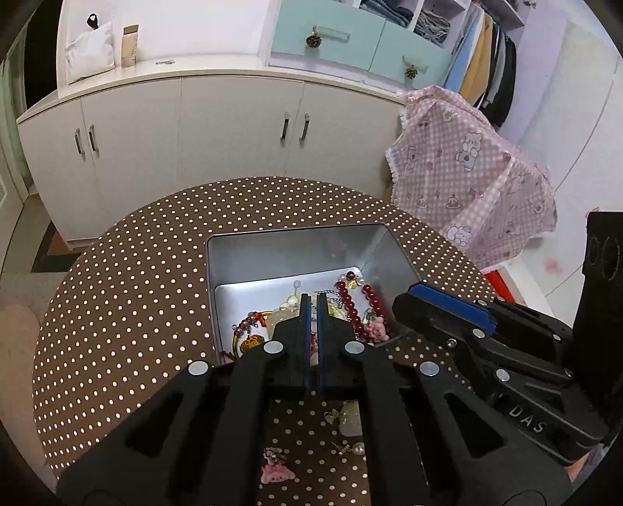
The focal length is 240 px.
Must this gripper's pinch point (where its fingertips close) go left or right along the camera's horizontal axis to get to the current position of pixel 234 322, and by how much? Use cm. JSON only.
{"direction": "left", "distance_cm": 6.0}

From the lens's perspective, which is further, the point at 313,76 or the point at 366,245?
the point at 313,76

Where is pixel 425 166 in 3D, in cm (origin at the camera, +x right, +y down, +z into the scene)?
(41.7, -27.7, 79.9)

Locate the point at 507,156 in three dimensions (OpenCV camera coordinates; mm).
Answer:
(551, -239, 488)

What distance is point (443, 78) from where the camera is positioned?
2.449 ft

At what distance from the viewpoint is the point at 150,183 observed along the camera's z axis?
27.99 inches

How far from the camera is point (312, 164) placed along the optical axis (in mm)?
871

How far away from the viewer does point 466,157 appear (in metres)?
0.625

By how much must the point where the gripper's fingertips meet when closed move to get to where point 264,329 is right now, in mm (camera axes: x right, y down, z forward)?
(-36, 31, 40)

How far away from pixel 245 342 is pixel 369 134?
2.820 ft

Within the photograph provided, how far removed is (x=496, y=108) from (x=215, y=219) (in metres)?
1.330

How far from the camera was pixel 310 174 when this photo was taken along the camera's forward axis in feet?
2.970

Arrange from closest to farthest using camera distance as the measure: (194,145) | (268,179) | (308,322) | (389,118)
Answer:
(308,322)
(268,179)
(194,145)
(389,118)

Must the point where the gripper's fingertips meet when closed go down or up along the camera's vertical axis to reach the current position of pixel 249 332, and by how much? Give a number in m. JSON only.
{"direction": "down", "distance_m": 0.033}

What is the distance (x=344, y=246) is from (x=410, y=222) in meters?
0.165

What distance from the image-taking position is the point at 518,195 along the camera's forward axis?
0.594 metres

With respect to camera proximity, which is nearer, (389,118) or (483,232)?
(483,232)

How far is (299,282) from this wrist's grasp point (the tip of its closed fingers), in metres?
0.083

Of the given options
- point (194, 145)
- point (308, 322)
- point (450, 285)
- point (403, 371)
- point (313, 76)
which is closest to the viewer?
point (403, 371)

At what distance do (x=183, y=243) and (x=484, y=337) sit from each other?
24.3 centimetres

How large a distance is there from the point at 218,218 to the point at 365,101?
0.717m

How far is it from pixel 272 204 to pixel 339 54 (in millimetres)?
717

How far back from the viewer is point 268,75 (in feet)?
1.908

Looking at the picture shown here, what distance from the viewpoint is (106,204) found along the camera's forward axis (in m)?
0.687

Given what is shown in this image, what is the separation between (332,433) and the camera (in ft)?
0.438

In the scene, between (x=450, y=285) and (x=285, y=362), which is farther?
(x=450, y=285)

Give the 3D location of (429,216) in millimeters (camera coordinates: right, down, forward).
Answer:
(411, -87, 782)
